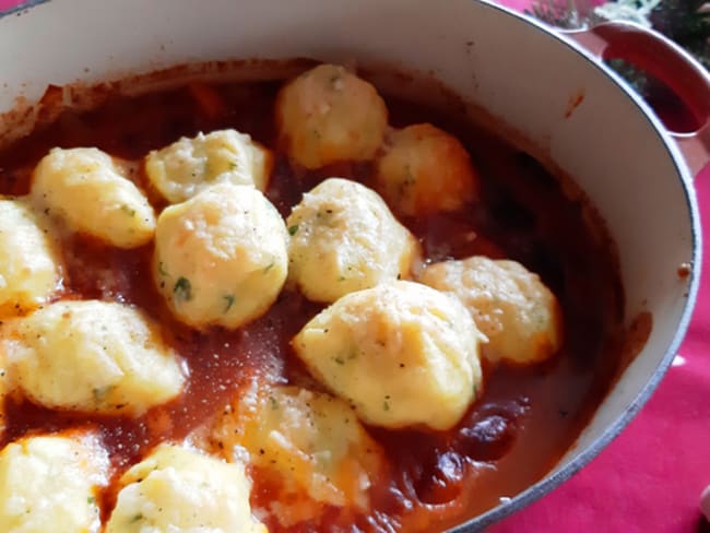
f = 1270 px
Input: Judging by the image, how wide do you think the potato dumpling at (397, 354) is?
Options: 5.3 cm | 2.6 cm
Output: 5.3 cm
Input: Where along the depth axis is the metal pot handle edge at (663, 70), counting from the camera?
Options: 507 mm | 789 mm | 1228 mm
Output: 507 mm
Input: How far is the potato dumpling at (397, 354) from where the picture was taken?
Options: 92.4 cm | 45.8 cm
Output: 45.8 cm
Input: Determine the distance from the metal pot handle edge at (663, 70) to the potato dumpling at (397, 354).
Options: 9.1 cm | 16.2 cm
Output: 16.2 cm
